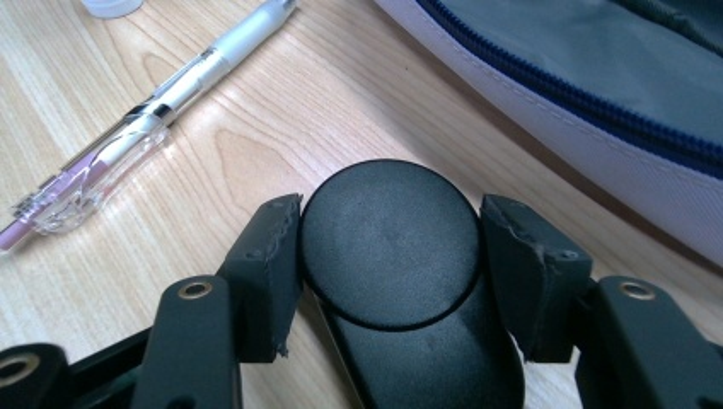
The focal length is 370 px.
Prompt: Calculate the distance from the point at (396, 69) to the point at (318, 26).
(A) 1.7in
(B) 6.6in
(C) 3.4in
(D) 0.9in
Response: A

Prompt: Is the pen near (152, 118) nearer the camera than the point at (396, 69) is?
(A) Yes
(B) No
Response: A

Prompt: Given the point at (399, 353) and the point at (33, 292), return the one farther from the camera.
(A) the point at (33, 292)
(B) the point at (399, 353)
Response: A

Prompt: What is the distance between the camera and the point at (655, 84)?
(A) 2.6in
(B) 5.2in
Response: B

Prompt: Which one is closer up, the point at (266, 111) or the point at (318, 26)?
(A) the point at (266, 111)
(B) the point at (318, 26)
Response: A

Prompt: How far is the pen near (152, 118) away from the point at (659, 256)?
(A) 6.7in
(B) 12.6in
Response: A

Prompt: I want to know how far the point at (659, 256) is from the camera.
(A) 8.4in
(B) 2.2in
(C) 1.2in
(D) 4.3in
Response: D

